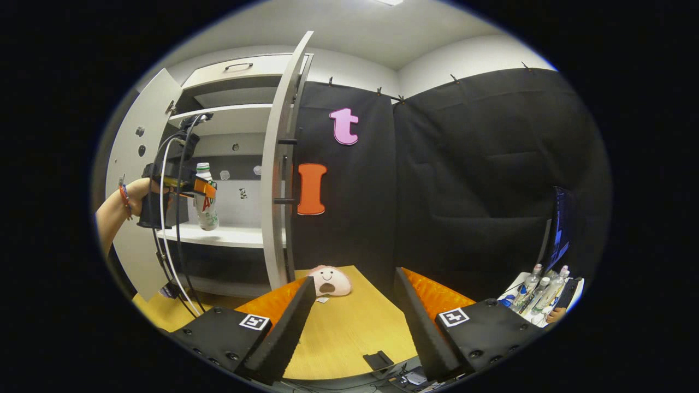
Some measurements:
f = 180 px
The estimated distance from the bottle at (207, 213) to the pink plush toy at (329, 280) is 21.9 inches.
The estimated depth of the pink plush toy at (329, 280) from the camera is 26.4 inches.
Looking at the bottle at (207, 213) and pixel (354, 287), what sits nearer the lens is the bottle at (207, 213).
